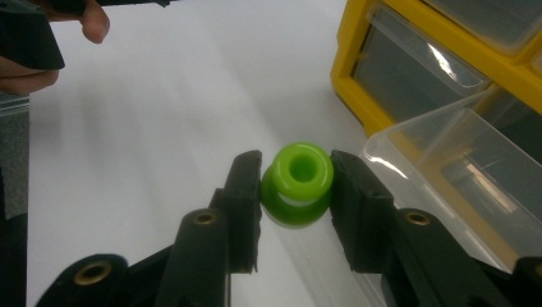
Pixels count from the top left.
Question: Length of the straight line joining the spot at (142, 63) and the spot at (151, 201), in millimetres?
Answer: I'd say 176 millimeters.

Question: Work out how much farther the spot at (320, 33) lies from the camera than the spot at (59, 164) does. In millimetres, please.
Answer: Just about 164 millimeters.

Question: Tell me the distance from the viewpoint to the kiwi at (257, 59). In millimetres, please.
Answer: This photo doesn't show any kiwi.

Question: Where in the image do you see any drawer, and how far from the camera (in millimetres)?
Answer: (460, 166), 182 millimeters

